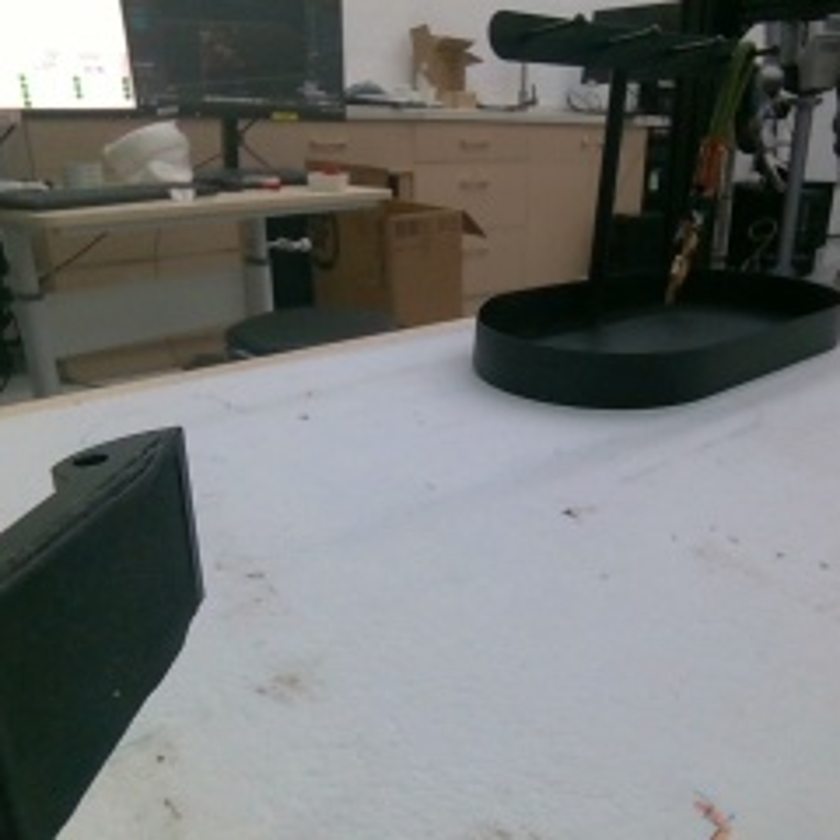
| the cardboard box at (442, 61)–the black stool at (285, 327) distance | 2106 mm |
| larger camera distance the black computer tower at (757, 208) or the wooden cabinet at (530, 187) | The black computer tower |
